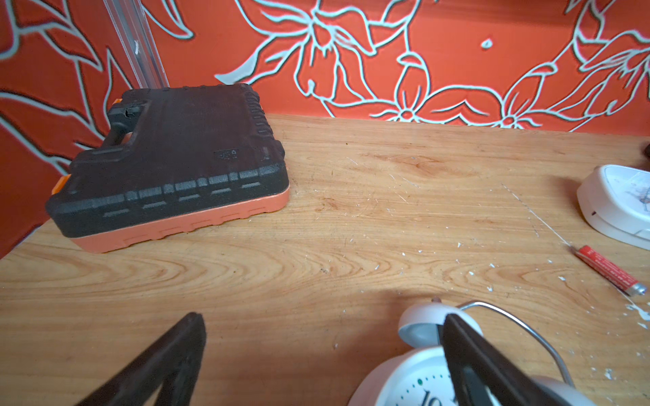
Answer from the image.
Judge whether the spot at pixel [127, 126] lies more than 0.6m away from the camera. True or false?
False
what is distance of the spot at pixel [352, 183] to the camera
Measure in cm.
It's roughly 30.8cm from the lens.
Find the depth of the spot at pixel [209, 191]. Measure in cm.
I'd say 20.3cm.
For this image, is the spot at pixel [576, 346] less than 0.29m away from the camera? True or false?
True
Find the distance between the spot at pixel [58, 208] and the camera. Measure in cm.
16.8cm, roughly.
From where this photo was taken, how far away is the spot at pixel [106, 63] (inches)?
Estimated at 13.3in.
